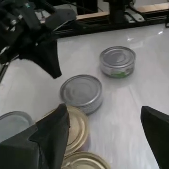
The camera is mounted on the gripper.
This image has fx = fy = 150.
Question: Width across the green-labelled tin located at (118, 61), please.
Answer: Roughly 8.2 centimetres.

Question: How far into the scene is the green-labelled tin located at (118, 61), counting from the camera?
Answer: Approximately 35.8 centimetres.

